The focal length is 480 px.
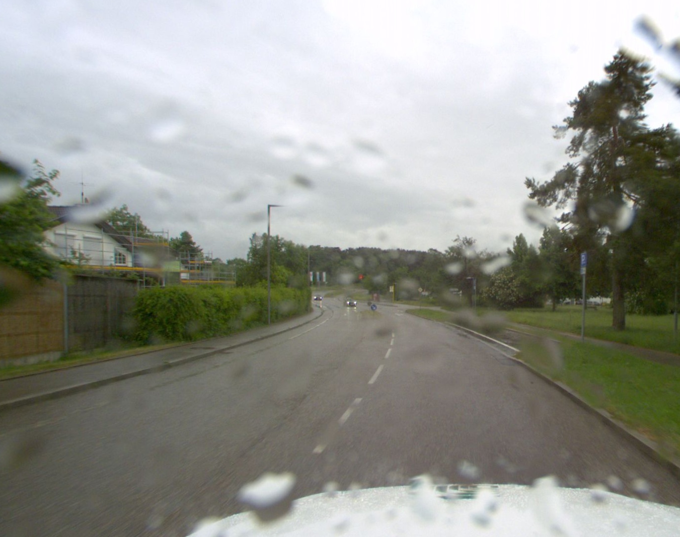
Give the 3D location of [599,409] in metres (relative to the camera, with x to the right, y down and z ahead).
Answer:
(3.45, 1.85, 5.73)

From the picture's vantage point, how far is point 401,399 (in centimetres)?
765

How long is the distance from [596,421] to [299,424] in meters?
3.84

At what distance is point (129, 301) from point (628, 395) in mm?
19060

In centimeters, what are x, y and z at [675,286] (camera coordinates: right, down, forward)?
(1132, 55, 1418)

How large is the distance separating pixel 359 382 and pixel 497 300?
1637 inches

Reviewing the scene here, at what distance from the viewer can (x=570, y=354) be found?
1137cm

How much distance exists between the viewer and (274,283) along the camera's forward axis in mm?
47192

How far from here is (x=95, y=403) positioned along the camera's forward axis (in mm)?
9131

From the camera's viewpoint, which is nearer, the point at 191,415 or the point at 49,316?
the point at 191,415

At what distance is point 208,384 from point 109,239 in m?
27.1

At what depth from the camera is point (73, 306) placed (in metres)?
17.3

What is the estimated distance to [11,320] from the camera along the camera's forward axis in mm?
14582

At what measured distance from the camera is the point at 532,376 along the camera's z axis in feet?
30.3

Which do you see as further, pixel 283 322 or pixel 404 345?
pixel 283 322

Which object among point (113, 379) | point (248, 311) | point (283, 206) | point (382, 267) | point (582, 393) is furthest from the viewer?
point (382, 267)

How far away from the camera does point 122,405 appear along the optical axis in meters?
8.81

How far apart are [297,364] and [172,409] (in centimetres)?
514

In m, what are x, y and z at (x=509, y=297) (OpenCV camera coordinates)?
(17.39, 2.79, 46.53)

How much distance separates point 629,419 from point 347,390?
4.96 meters

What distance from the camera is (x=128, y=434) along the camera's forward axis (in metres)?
6.58

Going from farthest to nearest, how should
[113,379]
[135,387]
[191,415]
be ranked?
[113,379] > [135,387] > [191,415]

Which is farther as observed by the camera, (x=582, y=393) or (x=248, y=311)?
(x=248, y=311)
